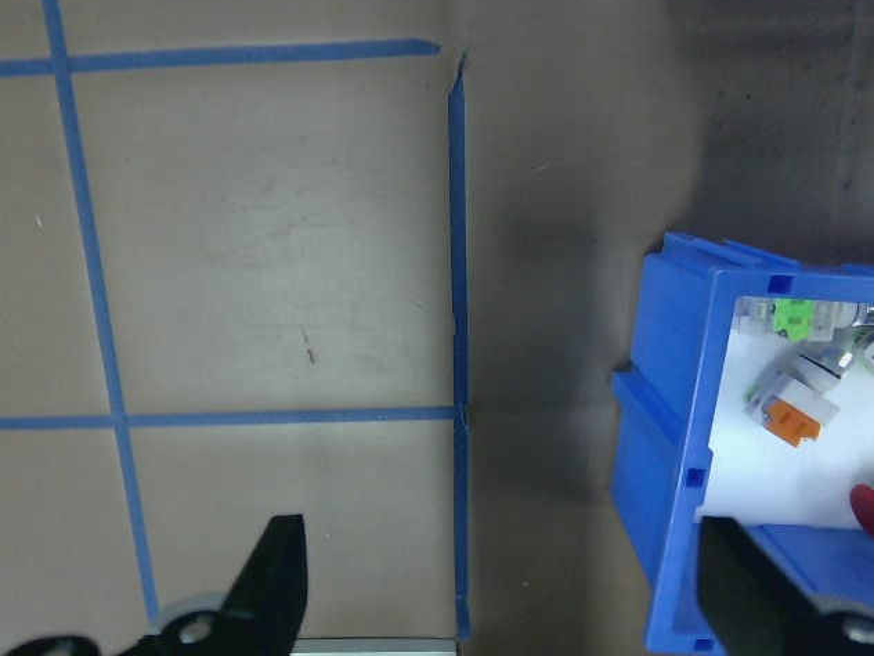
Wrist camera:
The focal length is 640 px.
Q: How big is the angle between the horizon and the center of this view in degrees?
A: 74
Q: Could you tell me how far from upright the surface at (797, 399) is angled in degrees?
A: 83
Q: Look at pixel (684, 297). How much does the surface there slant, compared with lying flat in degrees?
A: 85
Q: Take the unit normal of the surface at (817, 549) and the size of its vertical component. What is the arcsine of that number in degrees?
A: 2
